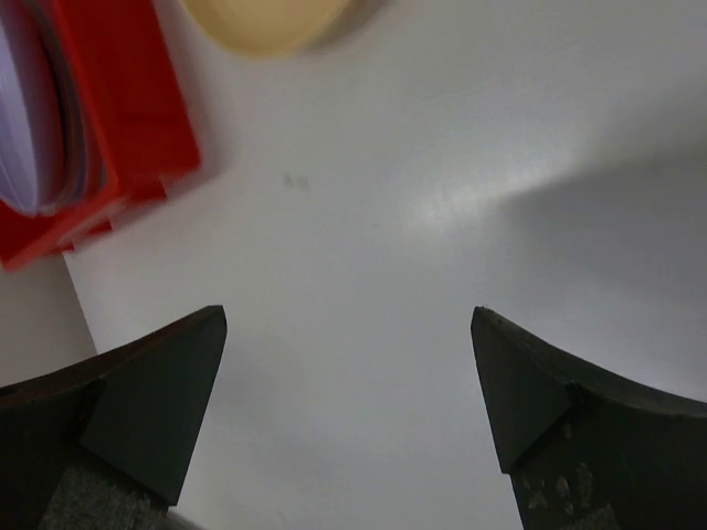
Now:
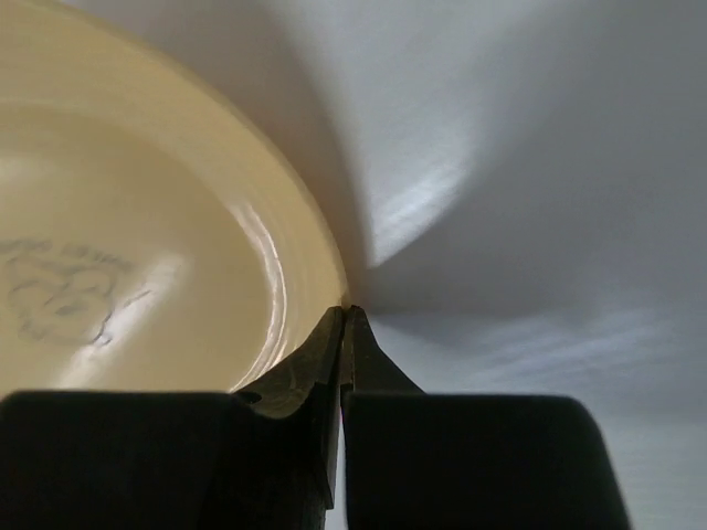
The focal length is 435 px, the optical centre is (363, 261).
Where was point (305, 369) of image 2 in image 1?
on the gripper
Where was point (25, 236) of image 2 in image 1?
out of view
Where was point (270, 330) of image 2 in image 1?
out of view
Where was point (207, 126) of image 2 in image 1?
out of view
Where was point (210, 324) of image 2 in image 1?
out of view
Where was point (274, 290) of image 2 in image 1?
out of view
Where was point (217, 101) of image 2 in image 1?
out of view
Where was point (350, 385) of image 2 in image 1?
on the gripper
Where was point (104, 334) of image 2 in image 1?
out of view
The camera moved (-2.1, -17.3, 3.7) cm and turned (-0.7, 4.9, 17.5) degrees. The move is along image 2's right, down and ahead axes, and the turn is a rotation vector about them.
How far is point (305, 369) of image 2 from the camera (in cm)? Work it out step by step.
Match in image 1: it moves with the camera, so can't triangulate
Depth by eye ≈ 9.0 cm
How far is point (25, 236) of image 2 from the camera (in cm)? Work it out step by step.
Match in image 1: out of view, so can't triangulate
Depth by eye ≈ 15.1 cm
